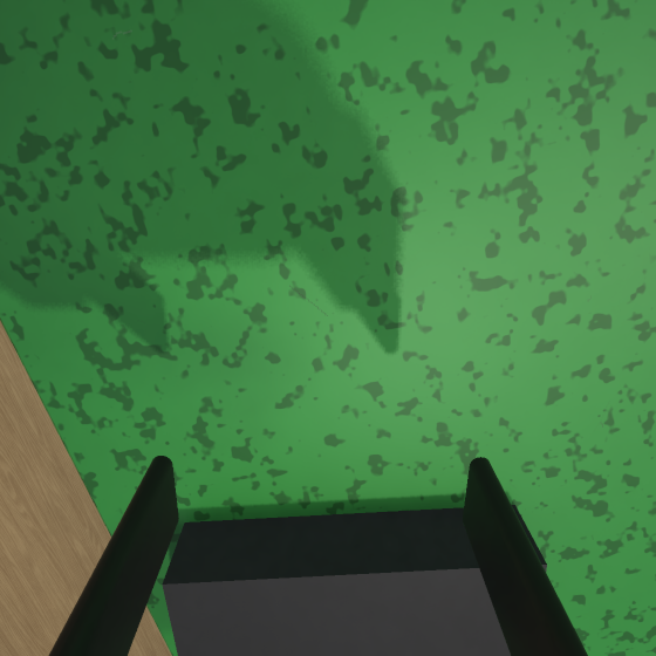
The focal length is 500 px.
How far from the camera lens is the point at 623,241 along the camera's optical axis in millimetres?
148

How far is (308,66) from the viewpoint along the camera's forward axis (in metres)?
0.13

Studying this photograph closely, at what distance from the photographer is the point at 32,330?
15.6 cm

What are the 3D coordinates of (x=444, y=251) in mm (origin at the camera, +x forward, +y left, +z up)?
(149, -34, 23)

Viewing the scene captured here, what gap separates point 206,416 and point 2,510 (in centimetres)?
126.2

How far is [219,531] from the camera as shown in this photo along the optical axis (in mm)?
176

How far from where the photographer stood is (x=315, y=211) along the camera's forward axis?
14.4cm

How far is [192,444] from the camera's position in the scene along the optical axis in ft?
0.56

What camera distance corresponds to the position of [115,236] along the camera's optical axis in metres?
0.15

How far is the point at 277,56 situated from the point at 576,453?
0.16 meters

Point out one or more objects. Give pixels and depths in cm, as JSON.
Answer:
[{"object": "block", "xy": [333, 587], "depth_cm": 15.7}]

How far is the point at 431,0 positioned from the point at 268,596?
0.17 meters

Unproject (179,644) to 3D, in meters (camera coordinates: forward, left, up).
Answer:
(0.165, 0.048, -0.104)

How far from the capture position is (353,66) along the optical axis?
132 millimetres

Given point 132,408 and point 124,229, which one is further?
point 132,408

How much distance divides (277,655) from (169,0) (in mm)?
196

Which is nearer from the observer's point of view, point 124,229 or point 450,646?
point 124,229
